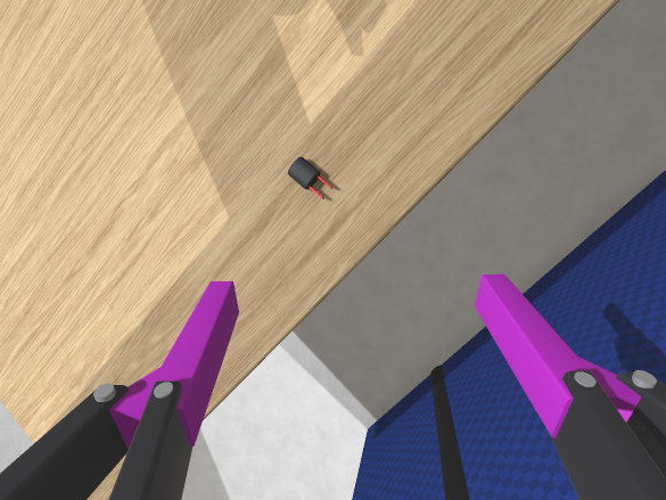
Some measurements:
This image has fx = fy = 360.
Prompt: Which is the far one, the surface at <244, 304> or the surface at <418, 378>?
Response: The surface at <418, 378>

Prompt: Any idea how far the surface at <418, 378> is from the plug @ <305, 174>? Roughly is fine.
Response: 90 cm

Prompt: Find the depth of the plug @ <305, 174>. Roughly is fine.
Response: 34 cm

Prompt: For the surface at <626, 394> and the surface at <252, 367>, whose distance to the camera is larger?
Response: The surface at <252, 367>

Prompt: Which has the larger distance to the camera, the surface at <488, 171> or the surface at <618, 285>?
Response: The surface at <488, 171>

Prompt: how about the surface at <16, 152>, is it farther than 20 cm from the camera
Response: Yep

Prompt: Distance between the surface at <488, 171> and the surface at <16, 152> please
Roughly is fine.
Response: 99 cm

